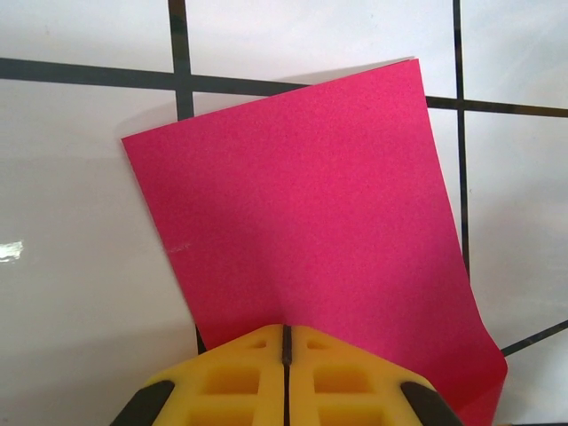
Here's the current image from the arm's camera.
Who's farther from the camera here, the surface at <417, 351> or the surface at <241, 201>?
The surface at <417, 351>
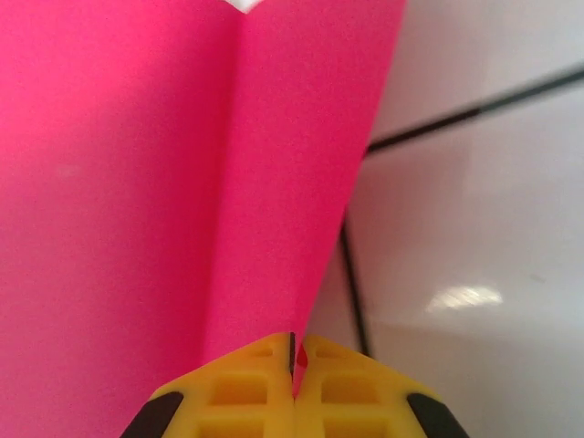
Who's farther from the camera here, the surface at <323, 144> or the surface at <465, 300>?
The surface at <323, 144>
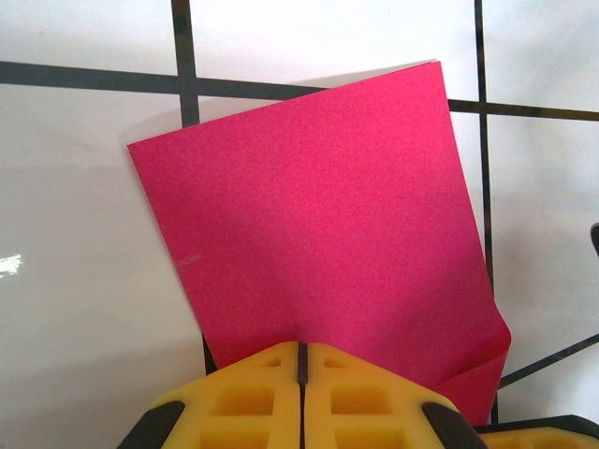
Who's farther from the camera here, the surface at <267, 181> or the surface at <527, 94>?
The surface at <527, 94>
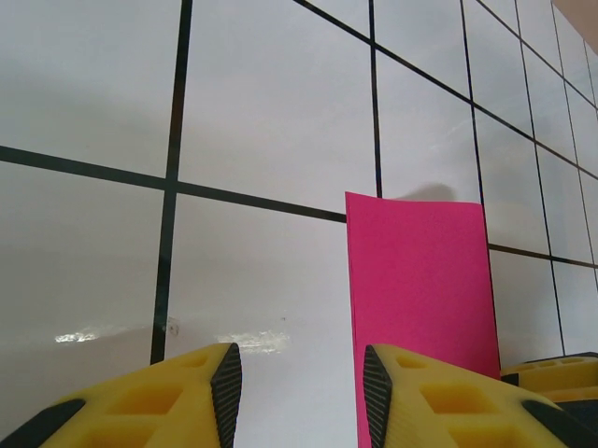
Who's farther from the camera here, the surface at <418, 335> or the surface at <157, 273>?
The surface at <418, 335>
